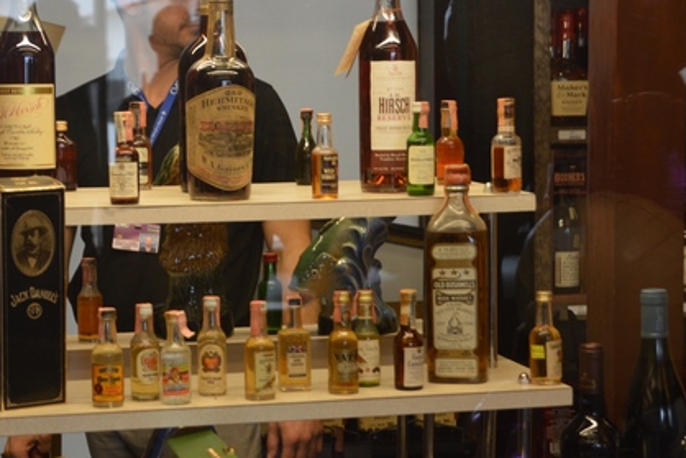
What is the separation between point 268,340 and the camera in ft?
6.54

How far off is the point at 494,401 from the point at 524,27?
84 centimetres

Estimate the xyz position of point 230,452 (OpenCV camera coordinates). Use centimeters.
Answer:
(-16, 32, 191)

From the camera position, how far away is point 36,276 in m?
1.84

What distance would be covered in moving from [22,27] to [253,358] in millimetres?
603

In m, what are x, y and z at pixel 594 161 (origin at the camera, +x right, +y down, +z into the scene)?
(0.46, -0.12, 2.50)

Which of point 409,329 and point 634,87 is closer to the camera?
point 409,329

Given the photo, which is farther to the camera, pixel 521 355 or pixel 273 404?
pixel 521 355

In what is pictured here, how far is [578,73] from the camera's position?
2.52 meters

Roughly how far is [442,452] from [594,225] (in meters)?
0.51

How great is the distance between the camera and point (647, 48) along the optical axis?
246cm

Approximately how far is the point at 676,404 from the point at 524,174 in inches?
22.1

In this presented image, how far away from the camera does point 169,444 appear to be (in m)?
1.97

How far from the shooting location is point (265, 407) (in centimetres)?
198

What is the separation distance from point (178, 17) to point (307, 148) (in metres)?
0.36

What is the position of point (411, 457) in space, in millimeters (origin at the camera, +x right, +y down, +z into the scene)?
(125, 422, 2490)

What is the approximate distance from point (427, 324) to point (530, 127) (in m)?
0.63

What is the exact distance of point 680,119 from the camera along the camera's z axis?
2.48m

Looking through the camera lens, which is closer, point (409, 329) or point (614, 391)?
point (409, 329)

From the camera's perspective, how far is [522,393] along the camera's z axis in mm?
2071

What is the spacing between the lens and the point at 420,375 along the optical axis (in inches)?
80.9
